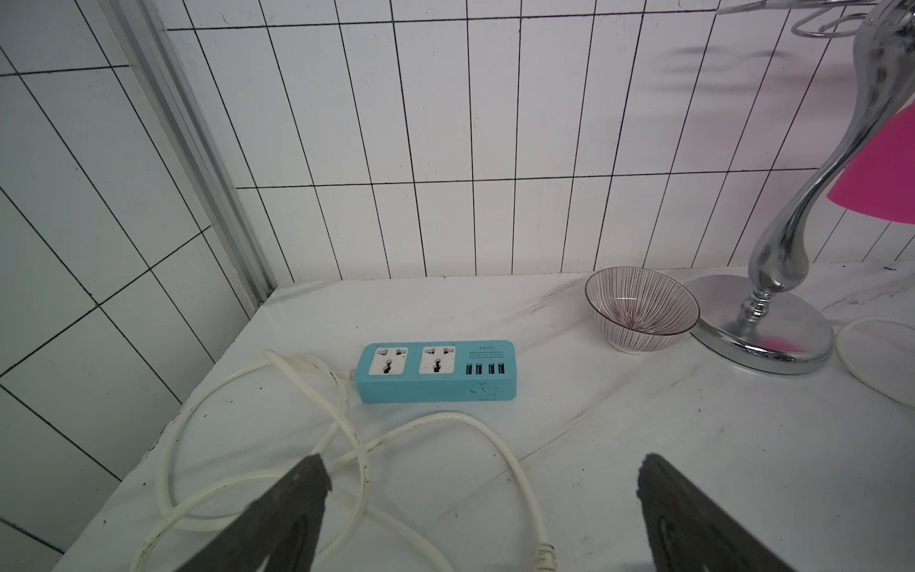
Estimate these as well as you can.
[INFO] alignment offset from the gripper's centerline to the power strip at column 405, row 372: 6.4 cm to the left; 11.6 cm down
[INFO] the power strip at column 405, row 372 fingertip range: 22.0 cm
